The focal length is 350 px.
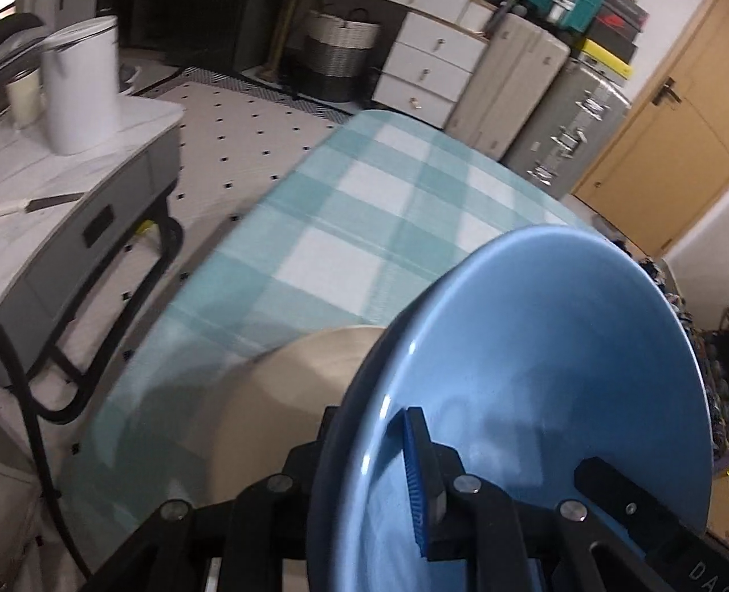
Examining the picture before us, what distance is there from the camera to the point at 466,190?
471mm

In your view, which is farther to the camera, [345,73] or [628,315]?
[345,73]

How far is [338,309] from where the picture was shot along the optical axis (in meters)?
0.29

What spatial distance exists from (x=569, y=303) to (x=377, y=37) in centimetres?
170.2

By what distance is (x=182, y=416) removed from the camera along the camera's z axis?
0.651 ft

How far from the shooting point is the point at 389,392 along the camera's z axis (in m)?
0.07

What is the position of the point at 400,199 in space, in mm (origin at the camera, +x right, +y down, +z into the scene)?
(43, -115, 405)

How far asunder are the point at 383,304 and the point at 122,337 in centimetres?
62.8

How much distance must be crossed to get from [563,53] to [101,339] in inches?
69.90

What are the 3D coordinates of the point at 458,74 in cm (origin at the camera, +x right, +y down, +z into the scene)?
(38.7, -95.5, 124.0)

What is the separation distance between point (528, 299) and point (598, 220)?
228.1 cm

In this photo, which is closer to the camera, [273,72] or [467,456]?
[467,456]

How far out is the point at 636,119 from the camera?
53.49 inches

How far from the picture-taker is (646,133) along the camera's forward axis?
1.38 metres

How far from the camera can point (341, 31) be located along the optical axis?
3.957 feet

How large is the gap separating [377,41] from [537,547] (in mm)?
1807

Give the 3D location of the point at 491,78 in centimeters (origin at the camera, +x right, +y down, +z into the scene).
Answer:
(51.7, -92.4, 119.6)

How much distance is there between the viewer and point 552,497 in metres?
0.14

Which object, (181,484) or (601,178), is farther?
(601,178)

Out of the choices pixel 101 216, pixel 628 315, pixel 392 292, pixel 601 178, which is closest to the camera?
pixel 628 315

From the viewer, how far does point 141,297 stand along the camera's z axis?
676mm

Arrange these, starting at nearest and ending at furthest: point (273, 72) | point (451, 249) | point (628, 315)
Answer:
point (628, 315) < point (451, 249) < point (273, 72)

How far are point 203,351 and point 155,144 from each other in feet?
1.63
